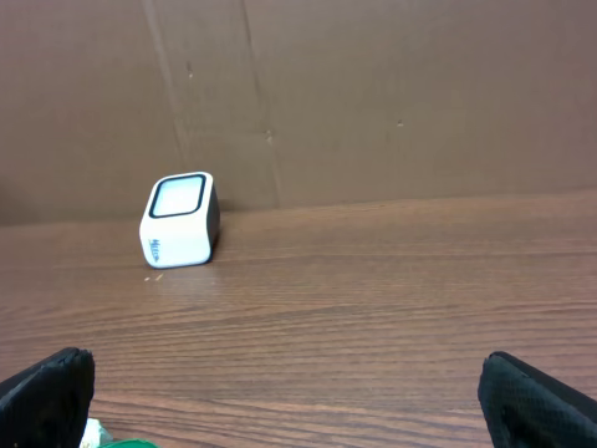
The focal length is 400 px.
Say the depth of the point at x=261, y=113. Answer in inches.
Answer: 24 inches
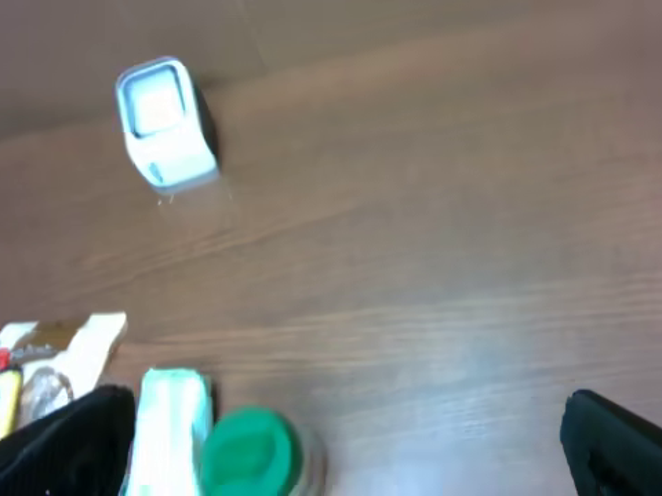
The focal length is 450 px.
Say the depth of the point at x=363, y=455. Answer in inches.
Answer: 14 inches
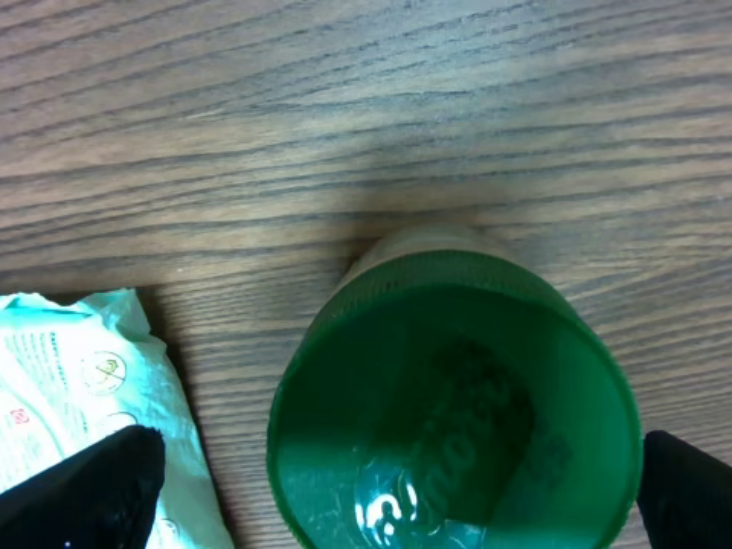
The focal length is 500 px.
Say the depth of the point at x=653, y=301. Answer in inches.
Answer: 6 inches
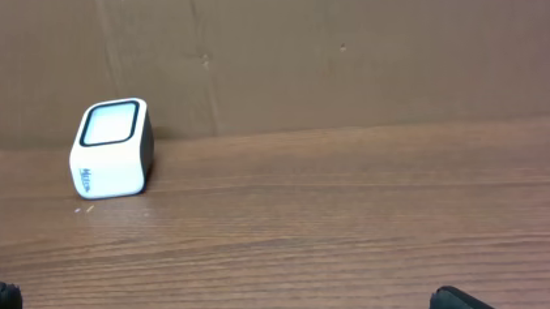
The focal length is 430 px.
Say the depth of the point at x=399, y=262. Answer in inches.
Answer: 15 inches
